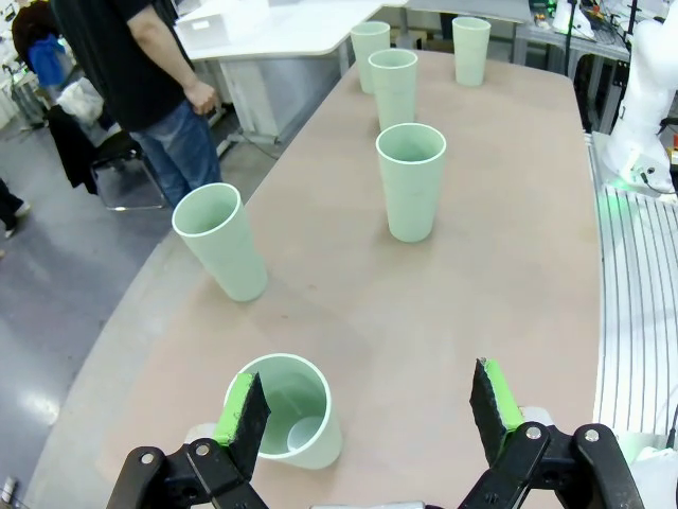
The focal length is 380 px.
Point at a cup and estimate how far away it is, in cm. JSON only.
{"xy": [217, 248], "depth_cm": 43.6}
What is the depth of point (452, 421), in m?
0.407
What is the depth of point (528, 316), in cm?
47.2
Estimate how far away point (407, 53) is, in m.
0.641
